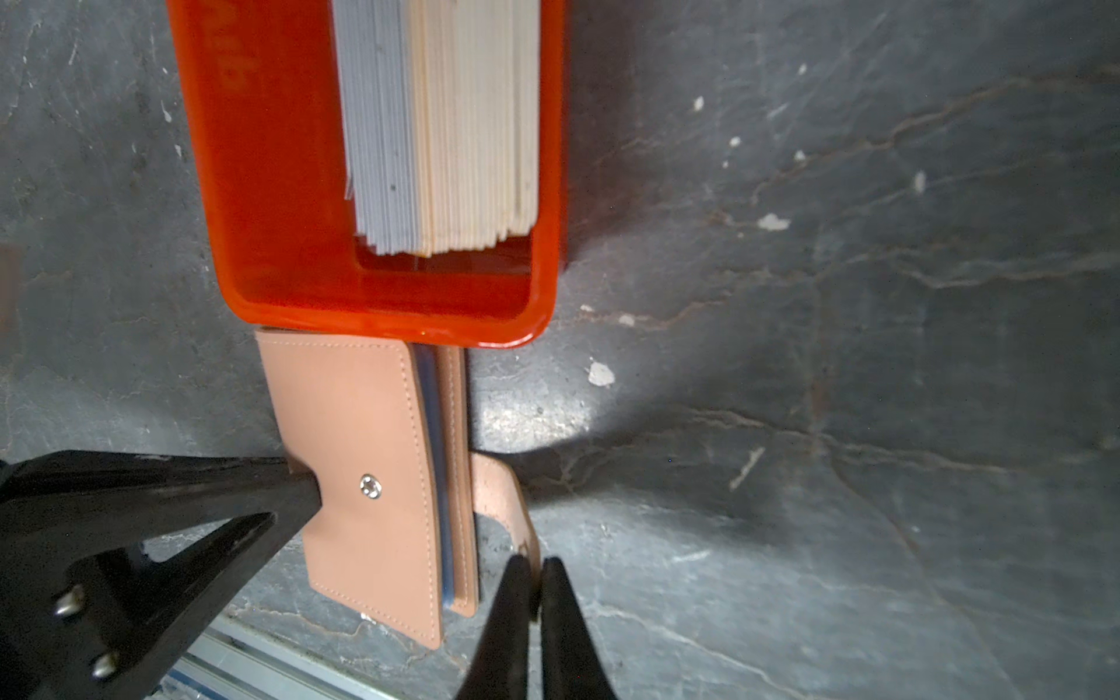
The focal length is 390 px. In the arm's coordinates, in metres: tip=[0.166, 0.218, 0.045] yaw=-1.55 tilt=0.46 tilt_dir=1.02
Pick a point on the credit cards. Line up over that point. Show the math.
Credit cards: at (447, 121)
Spot straight below the gripper: (574, 494)
Gap right in the image ≈ -0.013 m
Gap up in the image ≈ 0.092 m
Image right, in the arm's axes = (cos(yaw), sin(yaw)) = (cos(-1.55), sin(-1.55)) = (0.021, -1.000)
Image up, in the arm's axes = (-sin(yaw), cos(yaw)) = (1.000, 0.021)
Move = gap right × image right + gap up × image up = -0.013 × (0.021, -1.000) + 0.092 × (1.000, 0.021) = (0.092, 0.015) m
Goal = tip + move = (0.166, 0.218) + (0.092, 0.015) = (0.258, 0.233) m
Length of the move = √(0.092² + 0.015²) = 0.093 m
Lined up to begin with (within 0.02 m)? 0.093 ≥ 0.02, so no
